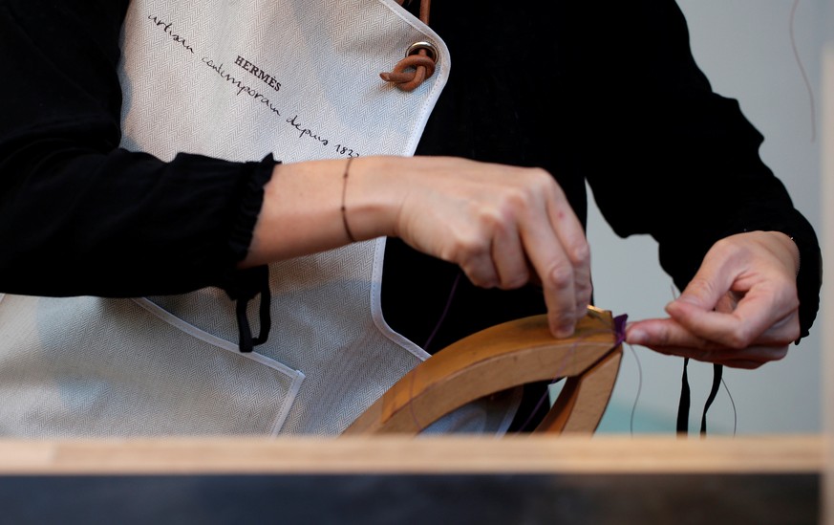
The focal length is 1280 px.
In the real world, the longest dimension of the thin cord bracelet @ 343,201 is about 0.06 meters.
